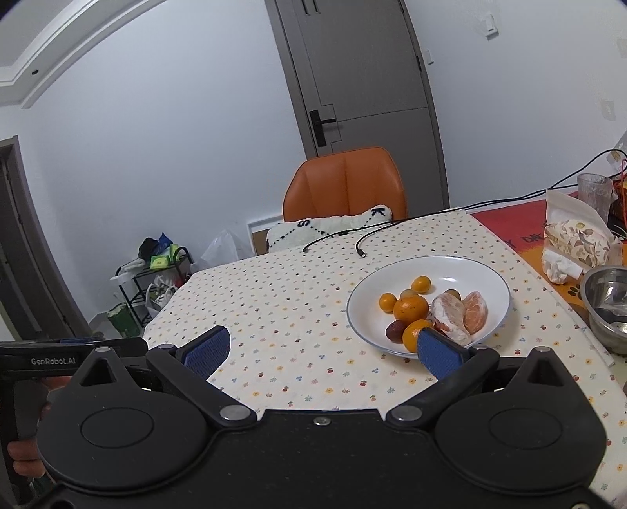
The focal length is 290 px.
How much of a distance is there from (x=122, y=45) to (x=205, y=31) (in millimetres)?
700

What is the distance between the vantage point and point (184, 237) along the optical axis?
194.3 cm

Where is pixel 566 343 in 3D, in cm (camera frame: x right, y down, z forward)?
(27.4, 9.5, 23.4)

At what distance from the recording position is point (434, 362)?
0.107 m

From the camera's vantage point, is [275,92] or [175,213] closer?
[275,92]

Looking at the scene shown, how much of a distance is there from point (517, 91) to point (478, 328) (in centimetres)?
102.2

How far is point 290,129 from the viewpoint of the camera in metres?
1.681

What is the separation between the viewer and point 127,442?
0.039 metres

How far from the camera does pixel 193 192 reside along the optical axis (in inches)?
71.61

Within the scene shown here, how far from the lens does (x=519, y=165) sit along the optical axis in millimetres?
958

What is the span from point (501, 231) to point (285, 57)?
1629mm

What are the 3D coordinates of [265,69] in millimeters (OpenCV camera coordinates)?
(-356, -1175, 1513)

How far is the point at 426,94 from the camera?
5.167 feet

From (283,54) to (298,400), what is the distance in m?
1.847

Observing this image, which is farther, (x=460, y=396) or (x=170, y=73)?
(x=170, y=73)

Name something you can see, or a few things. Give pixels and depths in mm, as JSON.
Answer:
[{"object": "plate", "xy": [482, 275], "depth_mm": 355}]

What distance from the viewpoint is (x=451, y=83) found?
4.175 feet

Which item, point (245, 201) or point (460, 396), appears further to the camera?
point (245, 201)
